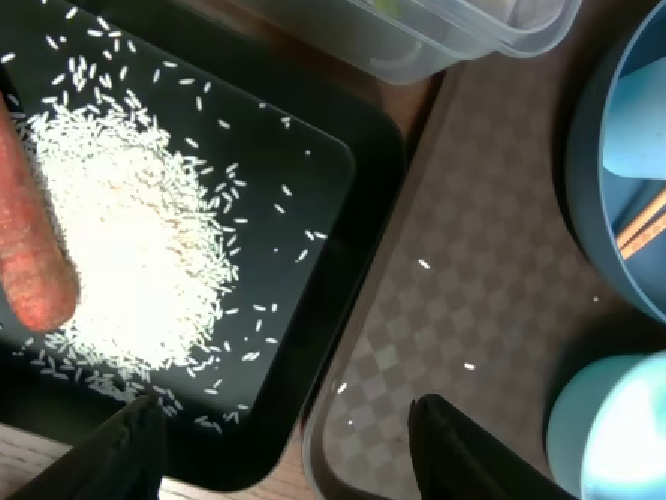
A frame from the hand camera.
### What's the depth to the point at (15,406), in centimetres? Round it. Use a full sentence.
From where the picture was taken, the point at (15,406) is about 20 centimetres away.

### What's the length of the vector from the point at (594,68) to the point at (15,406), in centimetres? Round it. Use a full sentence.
The point at (15,406) lies at a distance from the point at (594,68) of about 34 centimetres.

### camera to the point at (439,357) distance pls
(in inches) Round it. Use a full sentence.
The distance between the lens and the point at (439,357) is 11 inches.

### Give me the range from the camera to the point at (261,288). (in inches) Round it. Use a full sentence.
The range from the camera to the point at (261,288) is 10 inches.

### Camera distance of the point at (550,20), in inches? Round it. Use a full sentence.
The point at (550,20) has a depth from the camera of 7 inches.

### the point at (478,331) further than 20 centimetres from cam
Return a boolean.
true

